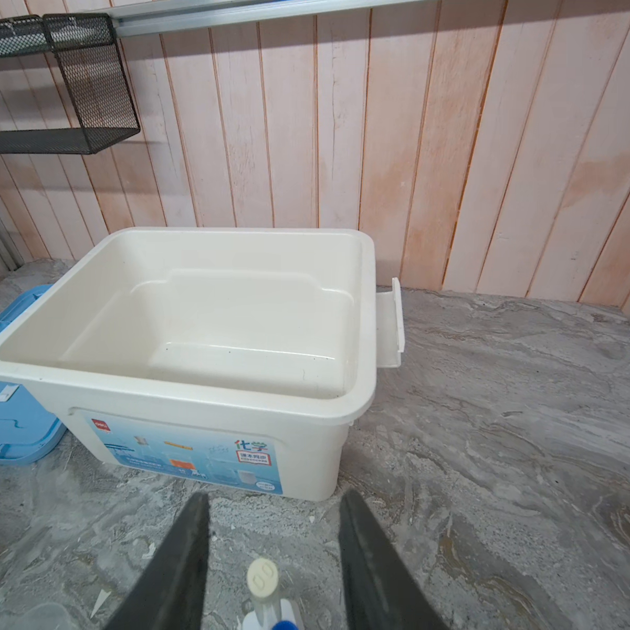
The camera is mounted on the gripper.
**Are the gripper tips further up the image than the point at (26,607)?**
yes

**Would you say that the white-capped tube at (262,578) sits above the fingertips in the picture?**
no

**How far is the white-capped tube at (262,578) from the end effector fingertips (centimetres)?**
10.0

